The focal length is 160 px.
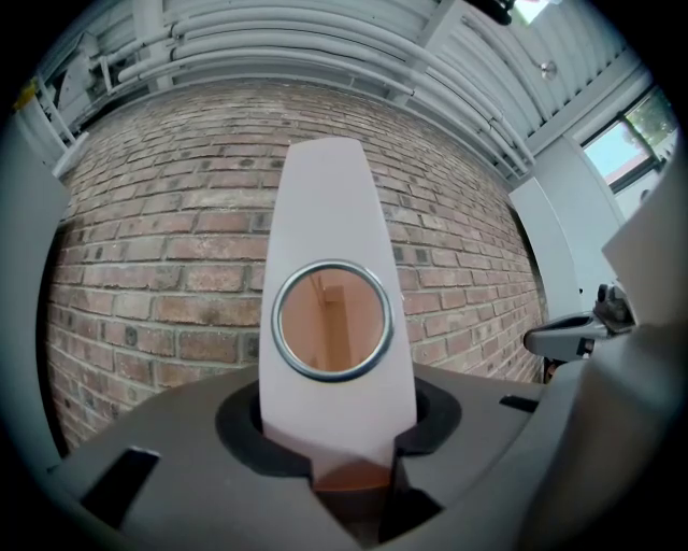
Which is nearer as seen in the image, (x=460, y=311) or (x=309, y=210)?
(x=309, y=210)

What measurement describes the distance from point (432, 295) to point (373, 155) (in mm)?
488

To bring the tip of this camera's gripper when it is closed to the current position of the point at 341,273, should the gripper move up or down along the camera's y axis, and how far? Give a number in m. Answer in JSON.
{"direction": "up", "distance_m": 0.054}

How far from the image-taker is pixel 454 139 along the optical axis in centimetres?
103.0

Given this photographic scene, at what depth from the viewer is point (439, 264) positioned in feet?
1.35

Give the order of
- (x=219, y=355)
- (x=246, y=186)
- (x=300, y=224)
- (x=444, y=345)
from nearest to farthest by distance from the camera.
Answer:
(x=300, y=224)
(x=219, y=355)
(x=246, y=186)
(x=444, y=345)

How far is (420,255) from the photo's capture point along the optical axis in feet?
1.30

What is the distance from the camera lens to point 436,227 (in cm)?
45.7

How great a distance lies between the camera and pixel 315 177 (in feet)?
0.31

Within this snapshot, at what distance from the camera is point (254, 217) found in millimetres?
294

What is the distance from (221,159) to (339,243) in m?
0.48

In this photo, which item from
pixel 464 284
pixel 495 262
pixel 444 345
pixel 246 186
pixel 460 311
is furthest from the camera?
pixel 495 262

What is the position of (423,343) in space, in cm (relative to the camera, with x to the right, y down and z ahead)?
(17.7, 15.4, 32.6)

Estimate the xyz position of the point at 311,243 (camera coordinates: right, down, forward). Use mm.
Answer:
(-17, -16, 80)

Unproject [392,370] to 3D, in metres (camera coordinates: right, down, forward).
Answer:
(0.021, 0.041, 0.062)

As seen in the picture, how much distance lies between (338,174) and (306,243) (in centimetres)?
5.3

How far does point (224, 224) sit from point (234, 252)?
2.74 inches

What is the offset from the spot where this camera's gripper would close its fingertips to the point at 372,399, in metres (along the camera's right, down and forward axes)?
(0.004, 0.000, -0.051)

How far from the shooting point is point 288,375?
0.202ft

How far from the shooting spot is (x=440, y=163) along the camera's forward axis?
65.7 cm

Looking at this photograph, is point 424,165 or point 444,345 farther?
point 424,165

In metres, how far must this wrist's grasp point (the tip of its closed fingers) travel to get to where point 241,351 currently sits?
0.22

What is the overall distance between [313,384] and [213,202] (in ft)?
1.30

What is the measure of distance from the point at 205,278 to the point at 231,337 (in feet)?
0.38

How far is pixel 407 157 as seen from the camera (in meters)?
0.55

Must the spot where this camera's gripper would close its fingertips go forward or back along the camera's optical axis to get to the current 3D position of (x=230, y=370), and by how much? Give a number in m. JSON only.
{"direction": "forward", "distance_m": 0.099}

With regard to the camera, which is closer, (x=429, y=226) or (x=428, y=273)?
(x=428, y=273)
